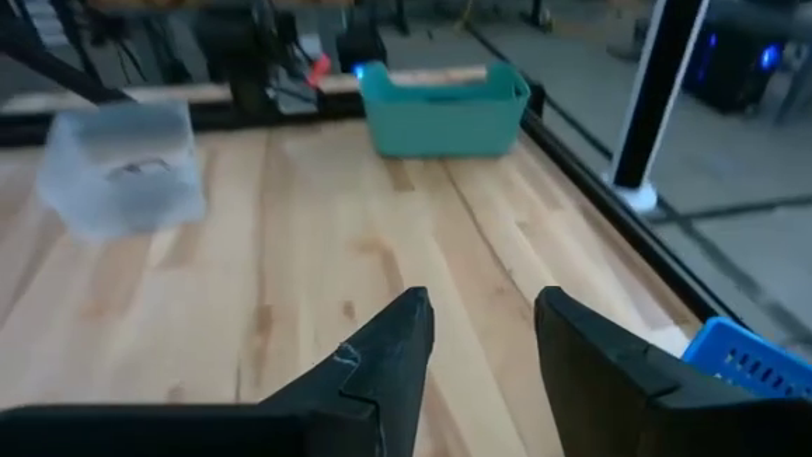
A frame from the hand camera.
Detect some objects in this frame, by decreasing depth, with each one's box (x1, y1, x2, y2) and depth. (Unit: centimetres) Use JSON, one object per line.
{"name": "black computer tower", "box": [683, 22, 784, 114], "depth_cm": 272.5}
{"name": "black computer tower", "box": [337, 24, 387, 73], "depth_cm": 206.4}
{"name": "teal plastic bin", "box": [356, 63, 530, 158], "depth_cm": 53.5}
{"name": "clear plastic container", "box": [38, 101, 206, 240], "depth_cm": 52.4}

